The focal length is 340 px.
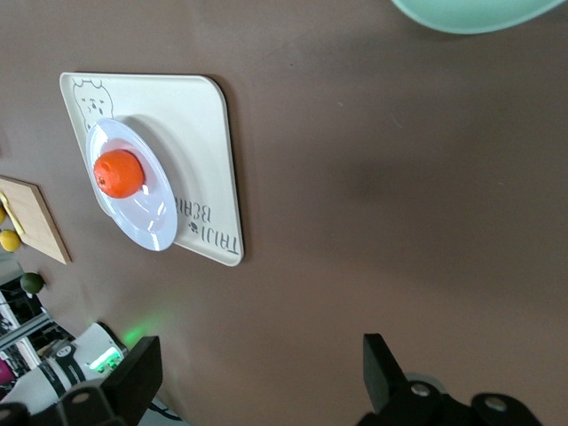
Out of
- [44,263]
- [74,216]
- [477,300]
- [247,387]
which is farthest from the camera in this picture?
[44,263]

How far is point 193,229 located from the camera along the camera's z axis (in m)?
0.548

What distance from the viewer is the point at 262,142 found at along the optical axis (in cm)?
39.6

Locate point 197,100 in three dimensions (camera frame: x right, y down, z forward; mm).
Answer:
(-109, -140, 422)

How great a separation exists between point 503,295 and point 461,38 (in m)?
0.220

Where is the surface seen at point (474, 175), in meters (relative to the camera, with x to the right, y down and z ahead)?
(0.154, -0.032, 0.280)

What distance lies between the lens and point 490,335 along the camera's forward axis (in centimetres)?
32.9

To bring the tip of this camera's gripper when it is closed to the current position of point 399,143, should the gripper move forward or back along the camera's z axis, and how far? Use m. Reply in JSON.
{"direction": "forward", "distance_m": 0.140}

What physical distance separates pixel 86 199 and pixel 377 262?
0.659 m

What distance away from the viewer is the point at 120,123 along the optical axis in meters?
0.479

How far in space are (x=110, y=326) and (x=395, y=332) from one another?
934 millimetres

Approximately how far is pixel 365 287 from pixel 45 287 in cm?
139.8

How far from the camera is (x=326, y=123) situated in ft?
1.112

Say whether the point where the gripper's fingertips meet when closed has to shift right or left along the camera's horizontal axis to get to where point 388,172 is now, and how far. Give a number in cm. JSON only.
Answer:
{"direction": "right", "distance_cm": 10.6}

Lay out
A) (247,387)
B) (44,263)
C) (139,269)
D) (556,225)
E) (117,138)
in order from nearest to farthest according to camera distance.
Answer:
1. (556,225)
2. (117,138)
3. (247,387)
4. (139,269)
5. (44,263)

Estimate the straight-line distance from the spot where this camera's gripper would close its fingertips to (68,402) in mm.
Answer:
83

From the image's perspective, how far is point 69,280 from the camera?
1.080 meters

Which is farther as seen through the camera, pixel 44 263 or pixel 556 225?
pixel 44 263

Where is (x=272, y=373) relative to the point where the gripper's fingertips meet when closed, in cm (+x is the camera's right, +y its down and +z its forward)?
(-1.2, 21.4, 42.6)

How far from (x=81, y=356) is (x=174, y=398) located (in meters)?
0.298

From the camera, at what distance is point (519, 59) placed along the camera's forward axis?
0.767 ft

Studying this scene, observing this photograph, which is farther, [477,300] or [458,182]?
[477,300]

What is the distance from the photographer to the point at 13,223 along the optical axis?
109.8 centimetres

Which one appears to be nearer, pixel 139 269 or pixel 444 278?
pixel 444 278

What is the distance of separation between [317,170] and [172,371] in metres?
0.752

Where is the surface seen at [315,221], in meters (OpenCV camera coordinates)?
(0.034, 0.008, 0.397)

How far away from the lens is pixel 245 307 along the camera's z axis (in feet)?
1.827
